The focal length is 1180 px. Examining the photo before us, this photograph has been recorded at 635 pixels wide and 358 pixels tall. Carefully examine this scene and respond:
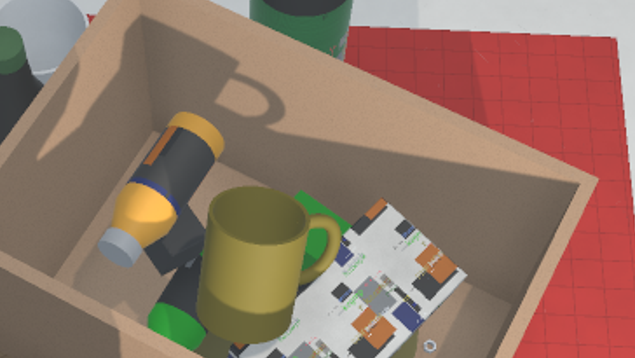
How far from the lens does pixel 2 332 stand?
92.3 centimetres

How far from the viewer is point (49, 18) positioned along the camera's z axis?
1.054 meters

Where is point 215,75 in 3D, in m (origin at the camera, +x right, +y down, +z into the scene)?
(-0.083, -0.083, 0.960)

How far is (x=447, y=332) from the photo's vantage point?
39.89 inches

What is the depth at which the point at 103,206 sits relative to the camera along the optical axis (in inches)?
41.31

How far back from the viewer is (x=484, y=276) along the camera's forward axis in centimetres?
101.4

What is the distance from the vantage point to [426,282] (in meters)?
0.889

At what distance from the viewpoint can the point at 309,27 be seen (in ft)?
3.248

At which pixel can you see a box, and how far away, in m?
[353,315], 0.872 m

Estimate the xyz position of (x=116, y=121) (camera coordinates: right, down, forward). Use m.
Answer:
(-0.169, -0.048, 0.989)

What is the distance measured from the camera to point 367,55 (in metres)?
1.153
